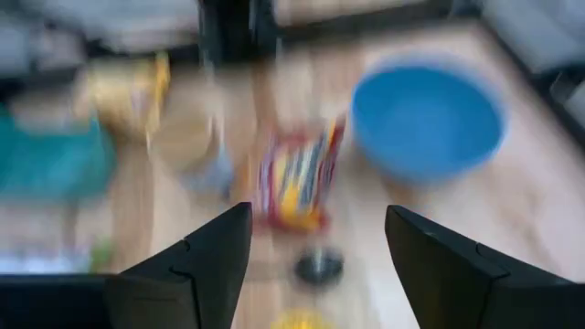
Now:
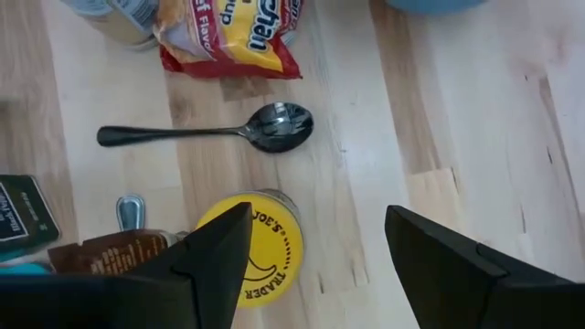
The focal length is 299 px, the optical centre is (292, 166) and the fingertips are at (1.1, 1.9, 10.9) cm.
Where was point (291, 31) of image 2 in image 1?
[324, 194]
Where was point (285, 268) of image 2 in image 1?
out of view
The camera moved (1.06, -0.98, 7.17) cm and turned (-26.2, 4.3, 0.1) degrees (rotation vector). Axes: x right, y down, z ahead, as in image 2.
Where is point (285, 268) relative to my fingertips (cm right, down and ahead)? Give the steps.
Same point in image 1: out of view, so can't triangulate
Depth by eye ≈ 12.7 cm
Right of the camera = (x - centre x) × depth / focal length = (285 - 292) × 12.7 / 299 = -0.3 cm
Down from the camera = (y - centre y) × depth / focal length = (268 - 166) × 12.7 / 299 = 4.3 cm
From the fingertips = (right, down, depth) - fingertips = (-0.3, 4.3, 12.7) - (1.1, 1.9, 10.9) = (-1.4, 2.4, 1.8) cm
Would closing now pinch that exact spot? no
